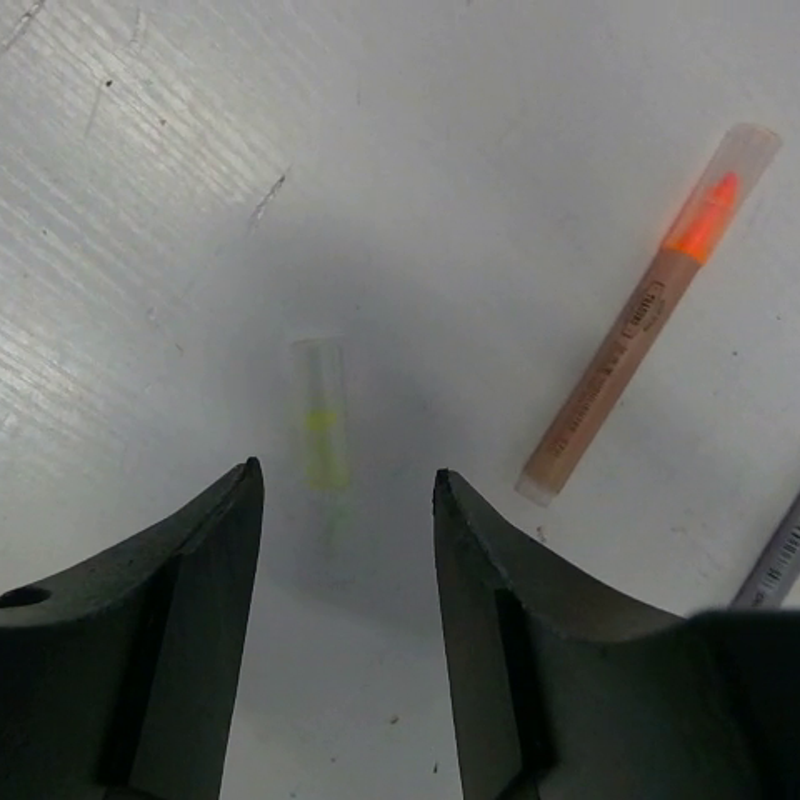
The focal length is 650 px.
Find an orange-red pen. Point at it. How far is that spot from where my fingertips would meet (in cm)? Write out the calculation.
Where the fingertips would meet: at (348, 482), depth ≈ 14.9 cm
Orange-red pen: at (749, 149), depth ≈ 18.1 cm
Forward = object depth - fingertip depth = 18.1 - 14.9 = 3.2 cm
Right of the fingertips ≈ 11.1 cm
Down from the fingertips ≈ -8.9 cm
Total distance = √(forward² + right² + down²) = √(3.2² + 11.1² + (-8.9)²) = 14.6 cm
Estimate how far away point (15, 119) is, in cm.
14.8
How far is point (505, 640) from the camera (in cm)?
6.6
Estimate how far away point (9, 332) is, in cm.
15.8
